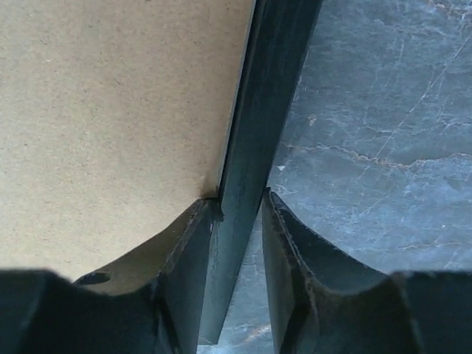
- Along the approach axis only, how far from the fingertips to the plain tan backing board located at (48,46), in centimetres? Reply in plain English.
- For the fingertips to be even with the plain tan backing board located at (48,46), the arm must advance 1.1 cm.
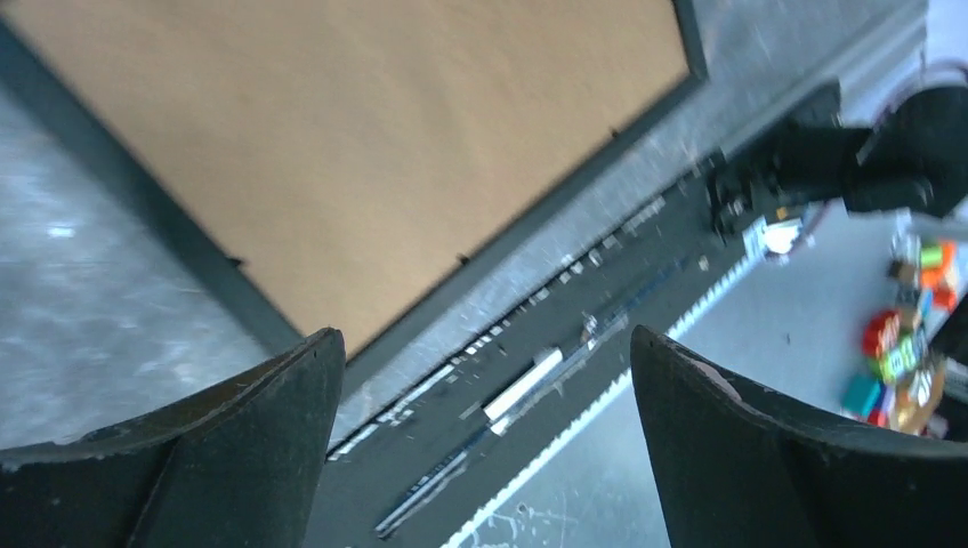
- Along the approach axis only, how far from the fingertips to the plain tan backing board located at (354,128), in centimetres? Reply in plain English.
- For the fingertips to be even with the plain tan backing board located at (354,128), the arm must advance 12.6 cm.
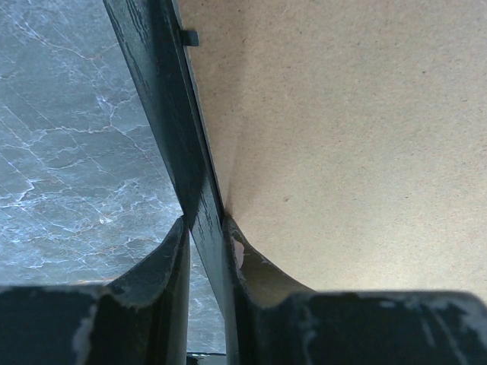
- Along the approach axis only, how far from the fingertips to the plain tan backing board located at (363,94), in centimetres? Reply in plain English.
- For the fingertips to be even with the plain tan backing board located at (363,94), the arm must advance 0.9 cm.
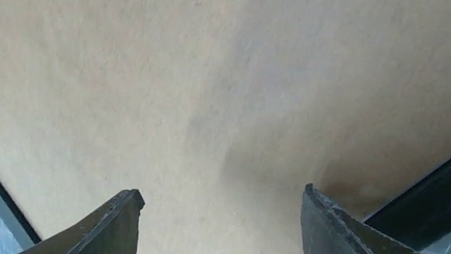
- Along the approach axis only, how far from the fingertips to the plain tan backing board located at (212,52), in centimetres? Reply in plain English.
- For the fingertips to be even with the plain tan backing board located at (212,52), the arm must advance 5.4 cm.
